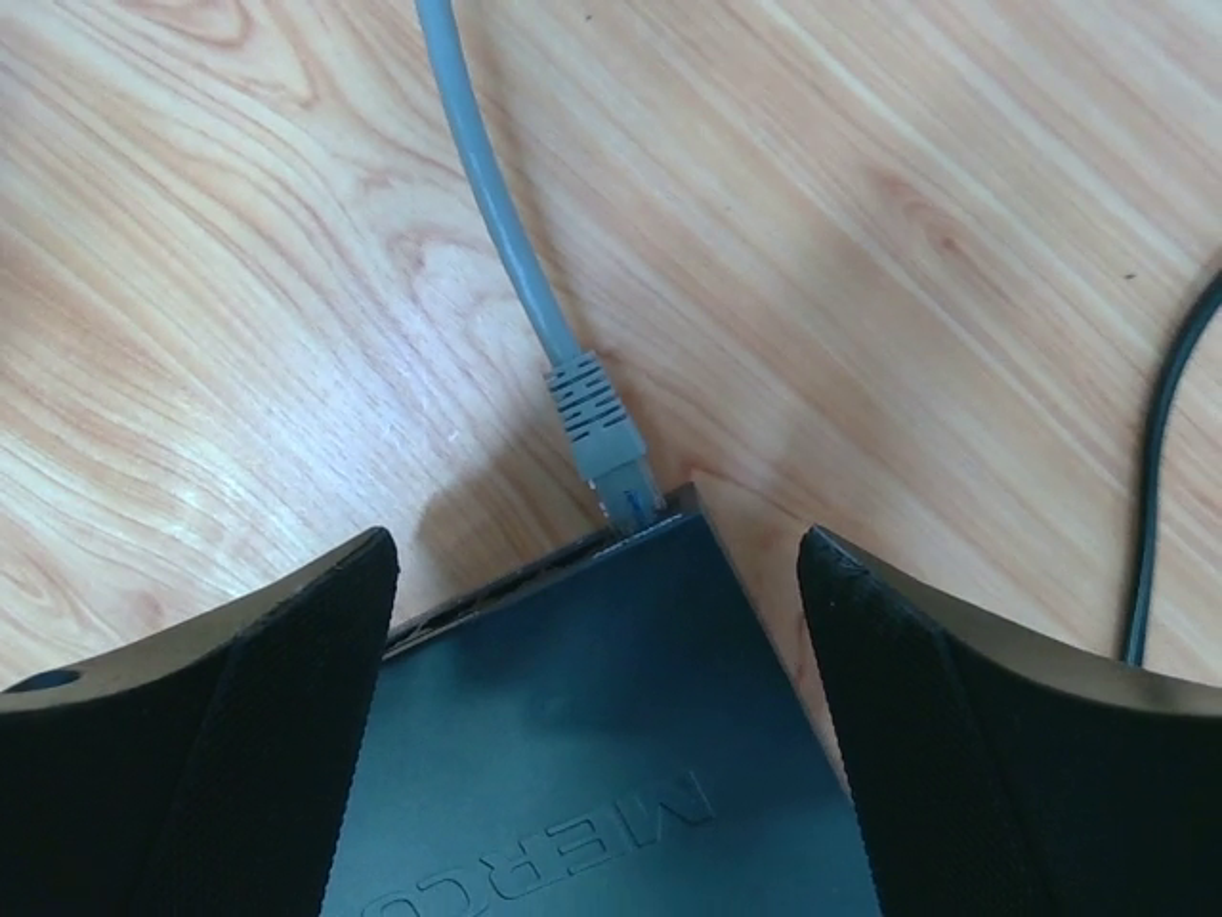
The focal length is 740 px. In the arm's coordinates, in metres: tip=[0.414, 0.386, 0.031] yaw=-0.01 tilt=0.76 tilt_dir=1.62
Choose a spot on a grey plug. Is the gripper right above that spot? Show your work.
Grey plug: pixel (602, 446)
Spot straight below the gripper: (597, 556)
Gap right in the image ≈ 0.002 m
Gap up in the image ≈ 0.023 m
Image right, in the arm's axes = (cos(yaw), sin(yaw)) = (cos(-0.01), sin(-0.01)) = (1.000, -0.010)
Image up, in the arm's axes = (-sin(yaw), cos(yaw)) = (0.010, 1.000)
Move = gap right × image right + gap up × image up = 0.002 × (1.000, -0.010) + 0.023 × (0.010, 1.000) = (0.002, 0.023) m
Goal = tip + move = (0.414, 0.386) + (0.002, 0.023) = (0.416, 0.409) m
Length of the move = √(0.002² + 0.023²) = 0.023 m
Lined up (within 0.02 m)? 0.023 ≥ 0.02, so no
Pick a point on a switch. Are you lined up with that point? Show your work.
Switch: pixel (575, 747)
Spot straight below the gripper: (597, 556)
Gap right in the image ≈ -0.004 m
Gap up in the image ≈ -0.033 m
Image right, in the arm's axes = (cos(yaw), sin(yaw)) = (cos(-0.01), sin(-0.01)) = (1.000, -0.010)
Image up, in the arm's axes = (-sin(yaw), cos(yaw)) = (0.010, 1.000)
Move = gap right × image right + gap up × image up = -0.004 × (1.000, -0.010) + (-0.033) × (0.010, 1.000) = (-0.004, -0.033) m
Goal = tip + move = (0.414, 0.386) + (-0.004, -0.033) = (0.410, 0.353) m
Length of the move = √((-0.004)² + (-0.033)²) = 0.033 m
Lined up (within 0.02 m)? 0.033 ≥ 0.02, so no
